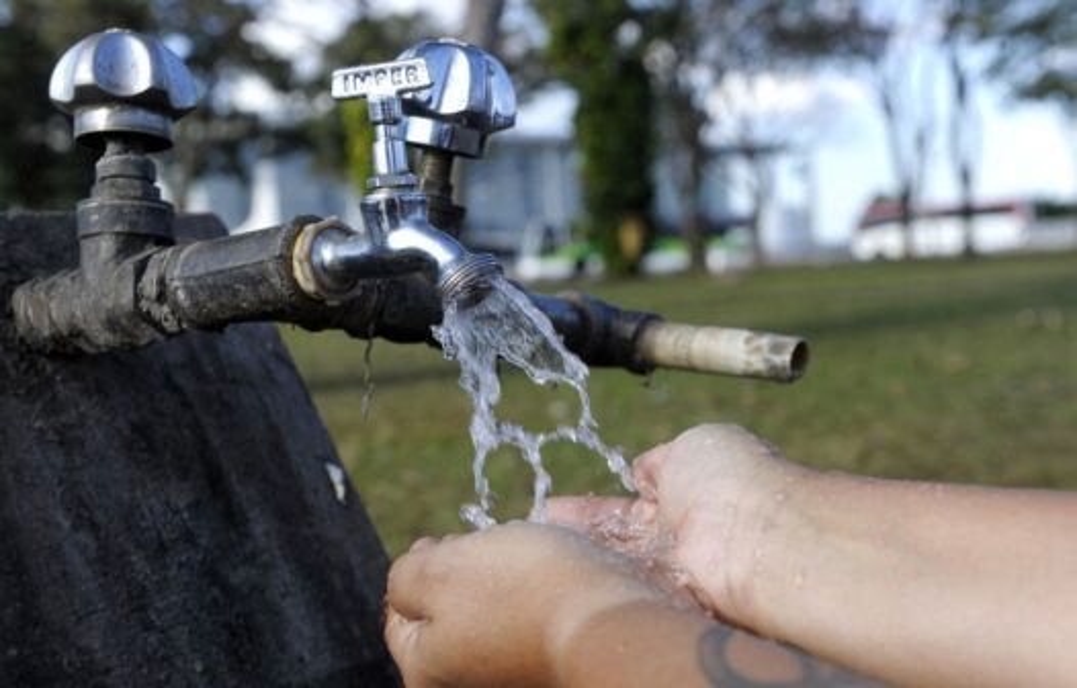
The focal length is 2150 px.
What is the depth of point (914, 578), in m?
0.852
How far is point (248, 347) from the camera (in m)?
1.190
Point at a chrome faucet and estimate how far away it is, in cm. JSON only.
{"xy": [388, 205], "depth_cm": 88.5}
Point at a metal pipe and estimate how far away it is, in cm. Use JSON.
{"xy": [723, 351], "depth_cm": 108.5}
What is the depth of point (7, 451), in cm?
100.6
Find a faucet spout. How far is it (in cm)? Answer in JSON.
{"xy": [390, 259], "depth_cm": 88.2}
